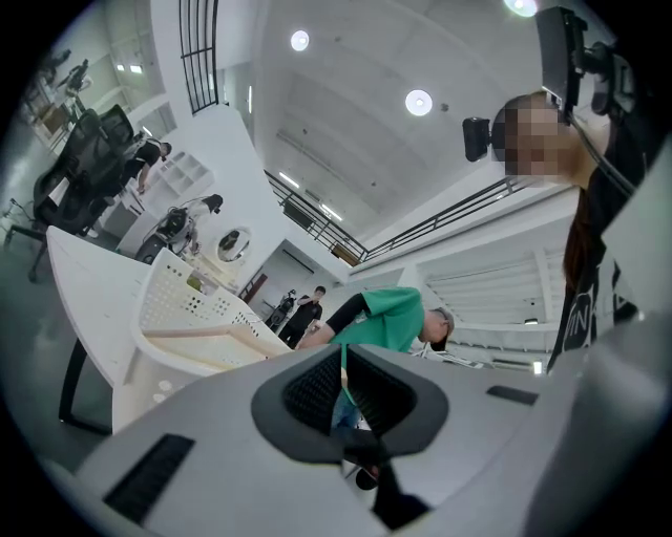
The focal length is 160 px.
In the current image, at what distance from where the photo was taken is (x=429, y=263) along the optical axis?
1.922 meters

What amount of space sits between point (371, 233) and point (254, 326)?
6843 mm

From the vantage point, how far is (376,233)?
6232 millimetres

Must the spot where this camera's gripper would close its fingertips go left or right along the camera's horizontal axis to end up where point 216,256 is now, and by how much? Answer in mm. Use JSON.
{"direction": "left", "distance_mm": 1832}

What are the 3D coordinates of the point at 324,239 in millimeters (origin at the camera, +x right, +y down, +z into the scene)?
(-429, -836, 4729)

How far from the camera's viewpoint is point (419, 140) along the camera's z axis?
330.3cm

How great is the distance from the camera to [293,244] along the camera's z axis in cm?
388.4

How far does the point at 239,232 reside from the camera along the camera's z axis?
2.249 metres

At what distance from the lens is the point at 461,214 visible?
2.140m

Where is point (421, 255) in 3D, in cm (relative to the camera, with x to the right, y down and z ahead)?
(116.1, -16.8, 209.5)

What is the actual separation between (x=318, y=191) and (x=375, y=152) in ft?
10.816

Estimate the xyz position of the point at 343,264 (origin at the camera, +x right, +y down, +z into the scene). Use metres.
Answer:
(0.130, -0.069, 4.408)

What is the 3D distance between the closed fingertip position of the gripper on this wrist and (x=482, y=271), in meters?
2.572

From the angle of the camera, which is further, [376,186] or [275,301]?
[376,186]

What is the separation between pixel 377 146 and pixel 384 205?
7.244 ft

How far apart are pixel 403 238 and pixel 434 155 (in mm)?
2615

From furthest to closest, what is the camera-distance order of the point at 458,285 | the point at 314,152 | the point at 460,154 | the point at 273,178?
the point at 314,152
the point at 273,178
the point at 460,154
the point at 458,285

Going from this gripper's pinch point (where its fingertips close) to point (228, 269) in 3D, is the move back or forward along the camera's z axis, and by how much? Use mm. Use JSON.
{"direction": "forward", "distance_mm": 1971}

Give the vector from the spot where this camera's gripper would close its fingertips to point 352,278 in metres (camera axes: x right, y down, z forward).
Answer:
(0.337, 0.244, 4.069)

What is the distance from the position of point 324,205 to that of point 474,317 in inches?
280.45

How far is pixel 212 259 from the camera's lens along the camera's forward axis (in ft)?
6.519

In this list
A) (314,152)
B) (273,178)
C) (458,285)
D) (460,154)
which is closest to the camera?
(458,285)

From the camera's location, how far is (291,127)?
178.76 inches

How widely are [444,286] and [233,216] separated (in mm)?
3781

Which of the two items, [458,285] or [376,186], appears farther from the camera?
[376,186]

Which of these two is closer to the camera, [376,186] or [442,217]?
[442,217]

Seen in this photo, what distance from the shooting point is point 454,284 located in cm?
233.0
